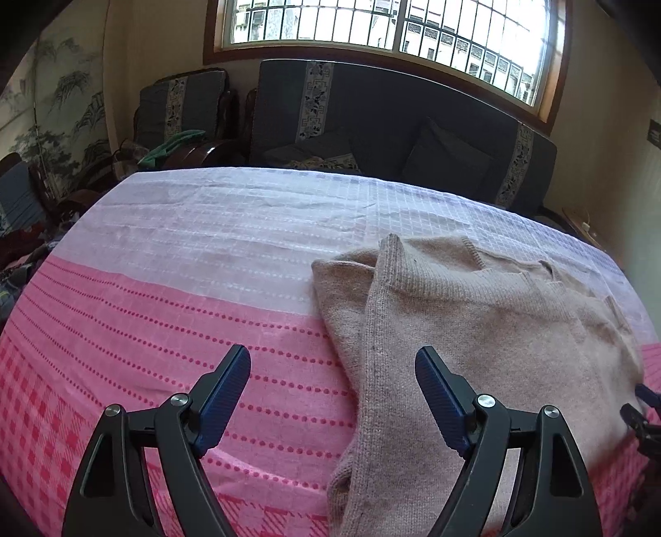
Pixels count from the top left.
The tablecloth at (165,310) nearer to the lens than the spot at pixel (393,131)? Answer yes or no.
Yes.
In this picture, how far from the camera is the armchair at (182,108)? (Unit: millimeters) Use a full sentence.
Seen from the camera, the armchair at (182,108) lies at a depth of 891 millimeters.
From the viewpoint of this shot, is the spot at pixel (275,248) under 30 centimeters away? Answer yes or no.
Yes.
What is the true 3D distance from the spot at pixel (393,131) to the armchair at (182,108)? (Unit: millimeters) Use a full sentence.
The 3D distance between the spot at pixel (393,131) and the armchair at (182,108) comes to 1038 millimeters.
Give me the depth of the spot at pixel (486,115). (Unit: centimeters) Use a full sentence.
The distance between the lens and the spot at pixel (486,115) is 82.8 centimeters.
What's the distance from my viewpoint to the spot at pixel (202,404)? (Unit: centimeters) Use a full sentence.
From the viewpoint of this photo, the spot at pixel (202,404) is 6.7 centimeters away.
